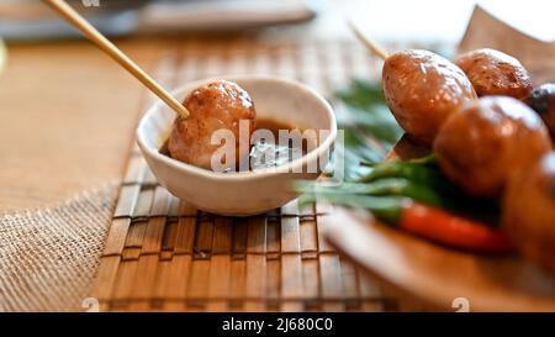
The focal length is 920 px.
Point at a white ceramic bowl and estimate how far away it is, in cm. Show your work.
Pixel: (243, 182)
Opposite edges: (157, 177), (334, 120)
Apparent size = sqrt((334 - 157)**2 + (177 - 120)**2) = 186 px
Actual size ~ 8.0 cm
Distance from the camera = focal length * actual size / apparent size = 920 * 8.0 / 186 = 39.6 cm
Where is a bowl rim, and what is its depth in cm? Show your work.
Pixel: (249, 173)
Opposite edges: (138, 138), (336, 126)
Apparent size = sqrt((336 - 138)**2 + (138 - 126)**2) = 198 px
Actual size ~ 8.4 cm
Distance from the camera = focal length * actual size / apparent size = 920 * 8.4 / 198 = 39.0 cm
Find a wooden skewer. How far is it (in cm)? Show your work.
Pixel: (368, 41)
Opposite edges: (348, 22), (387, 57)
Apparent size = sqrt((387 - 348)**2 + (57 - 22)**2) = 52 px
Actual size ~ 2.5 cm
Distance from the camera = focal length * actual size / apparent size = 920 * 2.5 / 52 = 44.2 cm
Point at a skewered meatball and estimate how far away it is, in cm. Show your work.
Pixel: (423, 91)
Opposite edges: (405, 51), (437, 132)
Apparent size = sqrt((437 - 405)**2 + (132 - 51)**2) = 87 px
Actual size ~ 3.8 cm
Distance from the camera = focal length * actual size / apparent size = 920 * 3.8 / 87 = 40.2 cm
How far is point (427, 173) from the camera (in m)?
0.374
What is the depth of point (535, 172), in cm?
33.2
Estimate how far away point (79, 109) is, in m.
0.532
